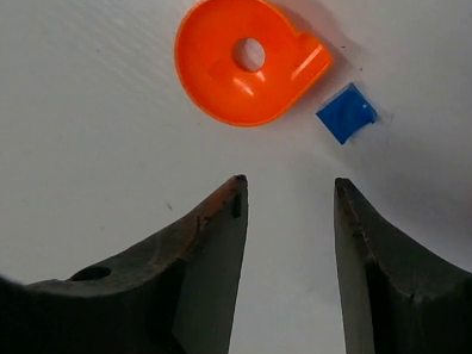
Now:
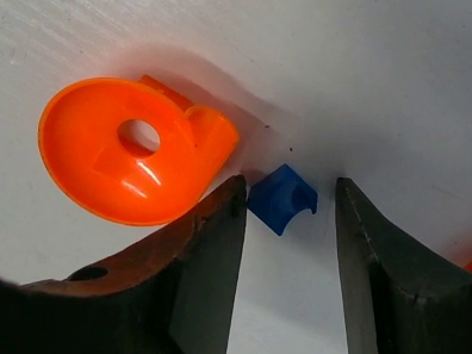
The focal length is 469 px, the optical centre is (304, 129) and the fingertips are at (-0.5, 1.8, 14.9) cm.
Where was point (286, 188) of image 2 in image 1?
[349, 105]
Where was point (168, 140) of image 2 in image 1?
[271, 59]
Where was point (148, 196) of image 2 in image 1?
[245, 103]
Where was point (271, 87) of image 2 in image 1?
[350, 11]
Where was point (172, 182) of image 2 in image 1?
[265, 95]
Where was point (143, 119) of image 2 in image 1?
[255, 38]
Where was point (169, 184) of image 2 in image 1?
[262, 96]
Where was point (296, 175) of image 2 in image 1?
[359, 94]
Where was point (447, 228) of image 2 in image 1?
out of view
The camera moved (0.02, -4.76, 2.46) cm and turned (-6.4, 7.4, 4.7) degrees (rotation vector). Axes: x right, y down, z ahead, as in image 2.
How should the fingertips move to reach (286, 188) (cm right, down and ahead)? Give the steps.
Same point in image 1: (349, 105)
Lens distortion: small
Corrected for the turn = (349, 105) rotated by (6.4, -7.4, -4.7) degrees = (284, 51)
Disparity in y = 51 - 188 = -137 px
Pixels from centre = 51 - 129 = -78 px
Depth = (focal length * move down - pixels from centre * move ahead) / disparity = (469 * (-4.76) - (-78) * 2.46) / (-137) = (-2232.44 - (-191.88)) / (-137) = -2040.56 / (-137) = 14.9 cm
Right of the camera = (x - centre x) * depth / focal length = (286 - 304) * 14.9 / 469 = -0.6 cm
Down from the camera = (y - centre y) * depth / focal length = (188 - 129) * 14.9 / 469 = 1.9 cm
Offset = (right, down, depth) - fingertips = (-0.6, 1.9, 14.9) - (-0.5, 1.8, 14.9) = (-0.1, 0.1, 0.0) cm
Between the fingers? yes
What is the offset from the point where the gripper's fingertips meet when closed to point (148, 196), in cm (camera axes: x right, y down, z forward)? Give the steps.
Same point in image 1: (245, 103)
Lens distortion: small
Corrected for the turn = (245, 103) rotated by (6.4, -7.4, -4.7) degrees = (177, 56)
Disparity in y = 56 - 196 = -140 px
Pixels from centre = 56 - 129 = -73 px
Depth = (focal length * move down - pixels from centre * move ahead) / disparity = (469 * (-4.76) - (-73) * 2.46) / (-140) = (-2232.44 - (-179.58)) / (-140) = -2052.86 / (-140) = 14.7 cm
Right of the camera = (x - centre x) * depth / focal length = (148 - 304) * 14.7 / 469 = -4.9 cm
Down from the camera = (y - centre y) * depth / focal length = (196 - 129) * 14.7 / 469 = 2.1 cm
Offset = (right, down, depth) - fingertips = (-4.9, 2.1, 14.7) - (-0.5, 1.8, 14.9) = (-4.4, 0.3, -0.2) cm
Between the fingers? maybe
